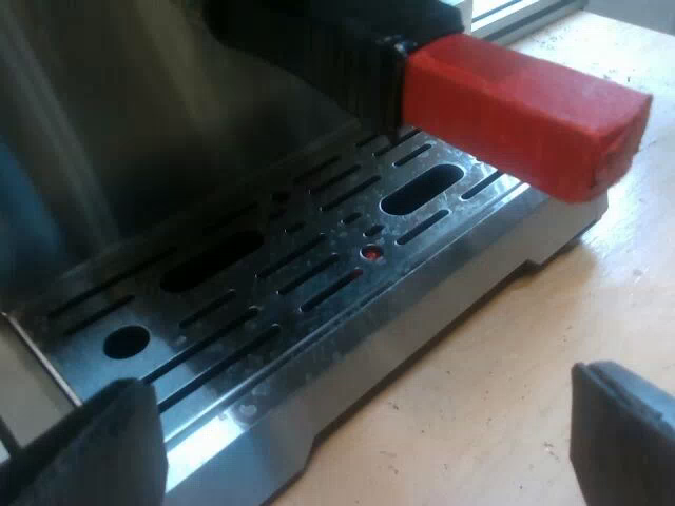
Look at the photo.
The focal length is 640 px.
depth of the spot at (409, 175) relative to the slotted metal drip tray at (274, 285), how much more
6 cm.
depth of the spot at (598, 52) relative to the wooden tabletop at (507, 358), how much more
26 cm.
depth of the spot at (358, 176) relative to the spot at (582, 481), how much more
23 cm.
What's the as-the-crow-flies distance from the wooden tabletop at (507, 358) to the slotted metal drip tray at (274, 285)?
12 cm.
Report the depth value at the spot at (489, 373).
32 cm.
